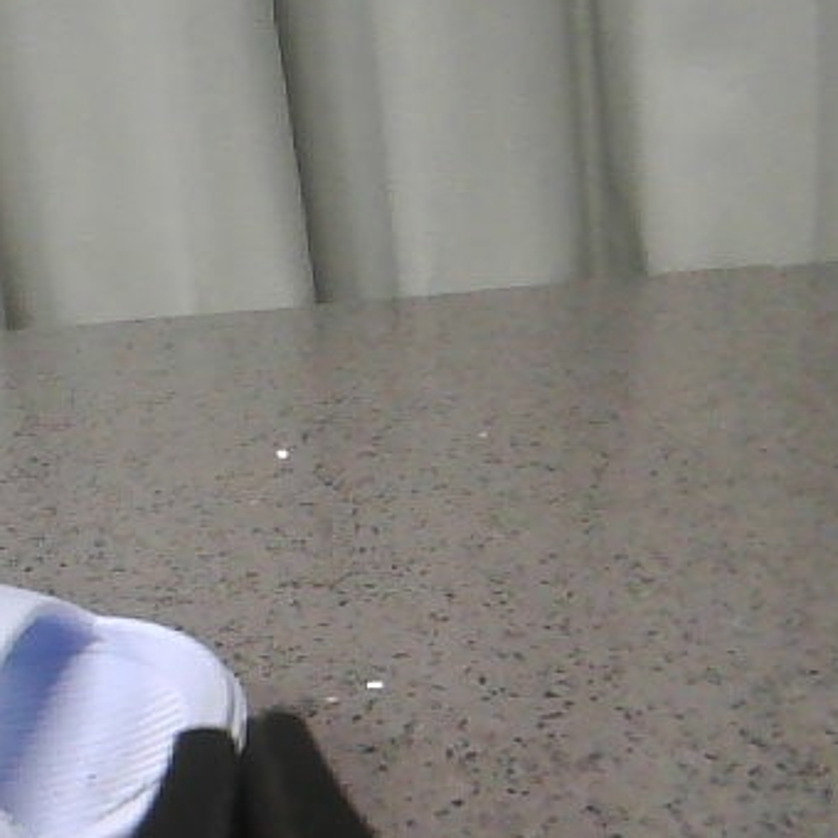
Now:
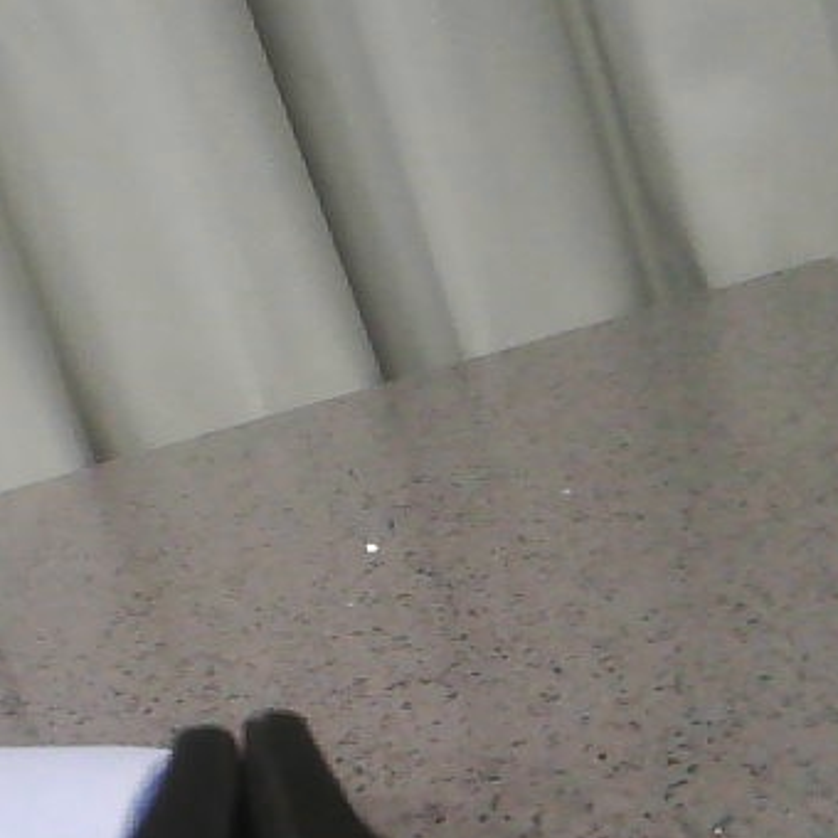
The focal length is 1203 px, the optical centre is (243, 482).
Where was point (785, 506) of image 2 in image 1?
[693, 482]
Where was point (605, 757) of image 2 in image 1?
[485, 681]
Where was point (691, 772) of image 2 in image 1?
[567, 707]
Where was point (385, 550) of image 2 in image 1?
[295, 459]
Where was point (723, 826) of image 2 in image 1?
[591, 760]
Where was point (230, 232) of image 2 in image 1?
[192, 116]
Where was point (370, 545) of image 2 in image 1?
[281, 452]
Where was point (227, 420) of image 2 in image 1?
[152, 311]
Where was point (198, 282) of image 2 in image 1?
[149, 161]
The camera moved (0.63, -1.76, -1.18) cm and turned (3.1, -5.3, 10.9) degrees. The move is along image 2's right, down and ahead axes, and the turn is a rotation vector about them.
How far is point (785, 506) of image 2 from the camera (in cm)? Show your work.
In image 1: (693, 482)
Lens distortion: small
With the camera's turn undone = (693, 482) rotated by (-3.1, 5.3, -10.9) degrees = (822, 449)
Parallax in y = 449 - 506 = -57 px
Pixels from centre = 449 - 482 = -33 px
Depth = (focal length * move down - pixels from centre * move ahead) / parallax = (1203 * (-1.76) - (-33) * (-1.18)) / (-57) = (-2117.28 - 38.94) / (-57) = -2156.22 / (-57) = 37.8 cm
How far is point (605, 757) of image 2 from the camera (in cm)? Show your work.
In image 1: (485, 681)
Lens distortion: small
With the camera's turn undone = (485, 681) rotated by (-3.1, 5.3, -10.9) degrees = (647, 692)
Parallax in y = 692 - 757 = -65 px
Pixels from centre = 692 - 482 = 210 px
Depth = (focal length * move down - pixels from centre * move ahead) / parallax = (1203 * (-1.76) - 210 * (-1.18)) / (-65) = (-2117.28 - (-247.8)) / (-65) = -1869.48 / (-65) = 28.8 cm
